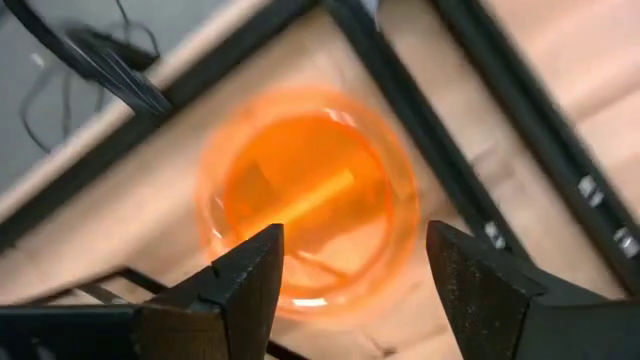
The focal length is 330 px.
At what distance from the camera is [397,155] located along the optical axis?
219 millimetres

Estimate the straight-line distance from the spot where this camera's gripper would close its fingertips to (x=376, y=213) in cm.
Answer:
11.7

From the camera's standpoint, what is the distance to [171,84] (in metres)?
0.236

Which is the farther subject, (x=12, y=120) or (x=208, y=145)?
(x=12, y=120)

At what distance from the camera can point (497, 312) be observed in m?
0.068

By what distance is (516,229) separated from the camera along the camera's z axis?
0.668 feet

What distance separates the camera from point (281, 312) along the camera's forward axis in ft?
0.794

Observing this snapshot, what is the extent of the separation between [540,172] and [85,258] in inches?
14.24

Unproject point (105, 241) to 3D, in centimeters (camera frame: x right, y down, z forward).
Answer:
(-19.0, 5.2, 27.6)

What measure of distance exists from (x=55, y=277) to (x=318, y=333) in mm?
247

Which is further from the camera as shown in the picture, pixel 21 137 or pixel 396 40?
pixel 21 137

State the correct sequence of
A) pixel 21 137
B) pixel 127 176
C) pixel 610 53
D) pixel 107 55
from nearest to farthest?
1. pixel 610 53
2. pixel 107 55
3. pixel 127 176
4. pixel 21 137

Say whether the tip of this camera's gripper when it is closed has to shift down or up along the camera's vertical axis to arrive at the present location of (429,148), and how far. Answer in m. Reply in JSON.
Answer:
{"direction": "up", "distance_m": 0.038}

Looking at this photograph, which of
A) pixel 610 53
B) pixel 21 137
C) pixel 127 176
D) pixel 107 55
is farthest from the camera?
pixel 21 137

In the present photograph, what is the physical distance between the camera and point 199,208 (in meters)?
0.253

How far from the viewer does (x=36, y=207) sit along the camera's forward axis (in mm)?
277

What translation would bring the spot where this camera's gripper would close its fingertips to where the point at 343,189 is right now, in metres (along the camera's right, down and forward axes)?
(0.001, -0.012, 0.119)

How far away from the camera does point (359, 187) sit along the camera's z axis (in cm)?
22.5

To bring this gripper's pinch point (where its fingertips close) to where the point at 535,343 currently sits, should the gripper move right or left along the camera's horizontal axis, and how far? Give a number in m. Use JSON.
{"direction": "right", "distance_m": 0.027}

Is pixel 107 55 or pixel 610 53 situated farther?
pixel 107 55

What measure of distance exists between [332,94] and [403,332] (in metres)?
0.173

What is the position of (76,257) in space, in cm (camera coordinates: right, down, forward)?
(-22.2, 6.8, 28.4)

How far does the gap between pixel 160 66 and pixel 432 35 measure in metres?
0.197

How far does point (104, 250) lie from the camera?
0.277 m

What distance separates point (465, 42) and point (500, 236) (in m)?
0.120

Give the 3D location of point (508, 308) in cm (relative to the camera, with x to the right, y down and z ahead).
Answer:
(3.7, 2.6, 6.5)

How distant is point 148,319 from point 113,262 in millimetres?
292
